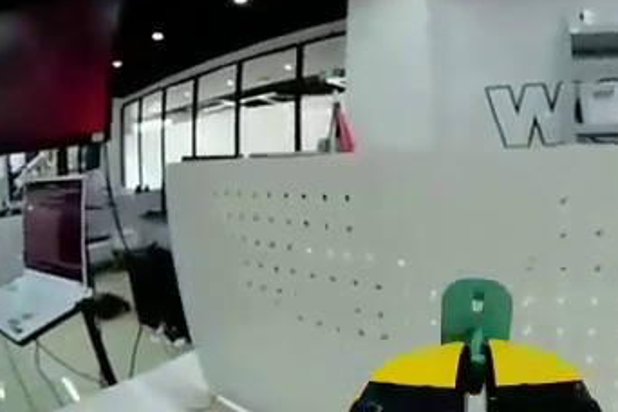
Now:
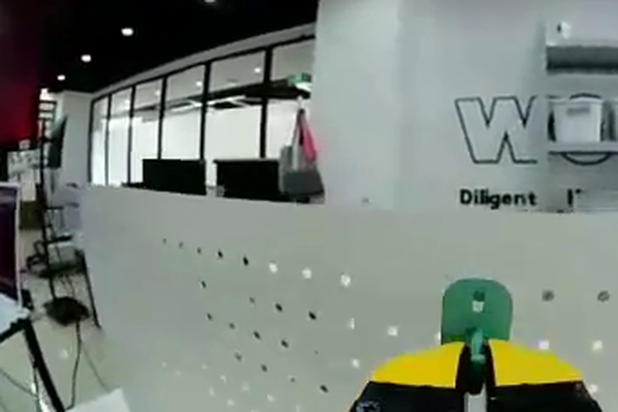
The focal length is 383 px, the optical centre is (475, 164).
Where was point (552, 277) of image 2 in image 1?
[564, 187]
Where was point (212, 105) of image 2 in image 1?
[244, 103]
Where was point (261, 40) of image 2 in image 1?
[292, 38]
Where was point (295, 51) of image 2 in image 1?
[325, 47]
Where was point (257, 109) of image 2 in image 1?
[290, 105]
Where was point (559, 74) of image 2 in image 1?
[584, 60]
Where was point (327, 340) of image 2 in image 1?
[411, 248]
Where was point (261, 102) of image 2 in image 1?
[293, 98]
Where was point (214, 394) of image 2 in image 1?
[302, 320]
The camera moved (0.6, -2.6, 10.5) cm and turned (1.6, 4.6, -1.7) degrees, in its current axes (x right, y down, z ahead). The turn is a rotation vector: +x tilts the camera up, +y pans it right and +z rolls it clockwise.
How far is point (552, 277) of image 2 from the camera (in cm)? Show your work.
Same point in image 1: (564, 187)
Lens distortion: small
Without the rotation = (564, 187) rotated by (-1.6, -4.6, 1.7) degrees = (531, 199)
Disparity in y = 199 − 277 = -78 px
Pixels from centre = 199 − 164 = 35 px
Depth = (focal length × move down − pixels from centre × move ahead) / disparity = (383 × (-2.6) − 35 × 10.5) / (-78) = (-995.8 − 367.5) / (-78) = -1363.3 / (-78) = 17.5 cm
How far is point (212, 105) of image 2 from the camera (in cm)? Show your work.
Same point in image 1: (244, 103)
Lens distortion: too large to triangulate
Depth ≈ 372.5 cm
